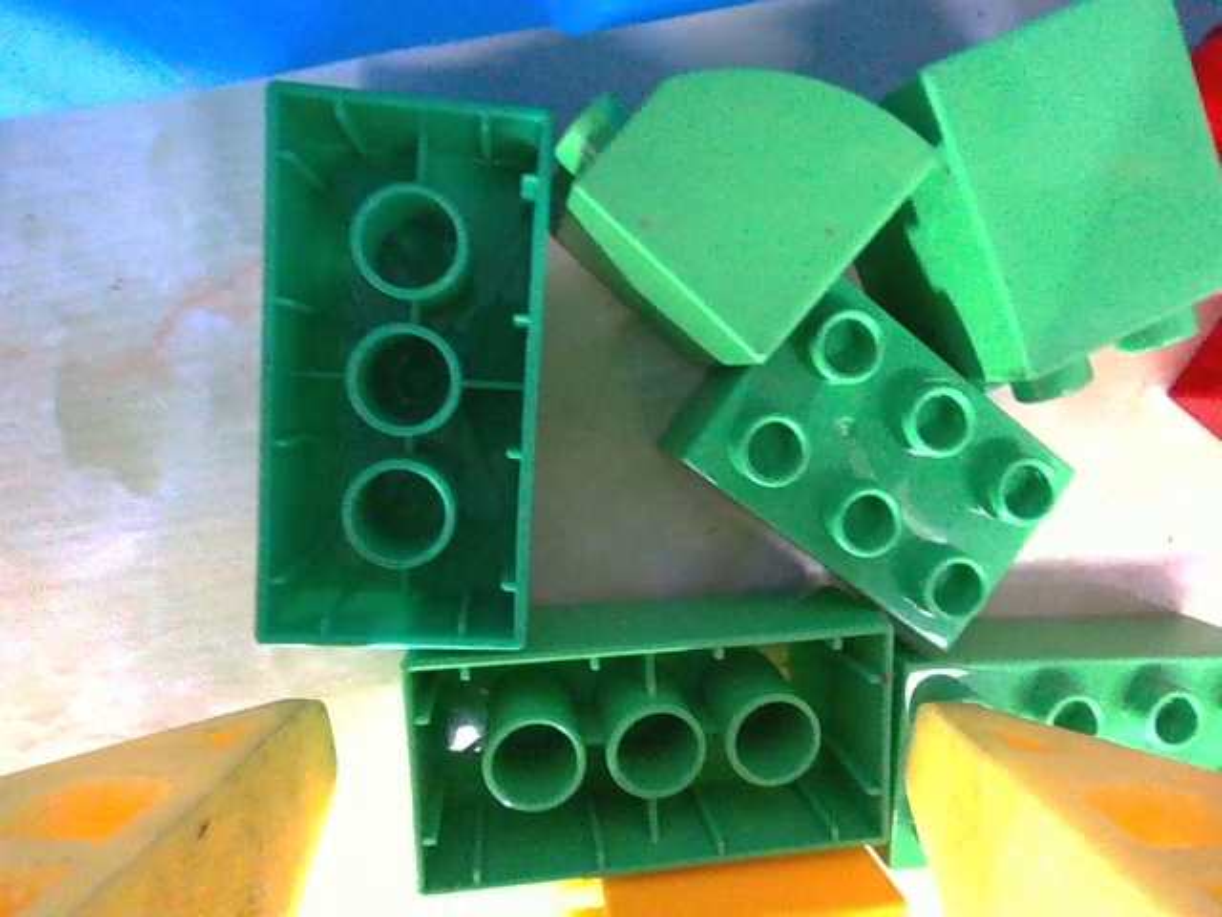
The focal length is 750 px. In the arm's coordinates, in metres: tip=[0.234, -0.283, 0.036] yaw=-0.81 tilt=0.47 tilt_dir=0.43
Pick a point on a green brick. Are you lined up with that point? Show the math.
Green brick: pixel (680, 730)
Where the gripper would land: (614, 679)
Gap right in the picture ≈ 0.009 m
Gap up in the picture ≈ -0.009 m
Picture right, in the arm's axes = (cos(yaw), sin(yaw)) = (cos(-0.81), sin(-0.81)) = (0.689, -0.724)
Picture up, in the arm's axes = (-sin(yaw), cos(yaw)) = (0.724, 0.689)
Move = gap right × picture right + gap up × picture up = 0.009 × (0.689, -0.724) + (-0.009) × (0.724, 0.689) = (0.000, -0.013) m
Target = tip + move = (0.234, -0.283) + (0.000, -0.013) = (0.234, -0.296) m
Length of the move = √(0.000² + (-0.013)²) = 0.013 m
Lined up (within 0.02 m)? 0.013 < 0.02, so yes
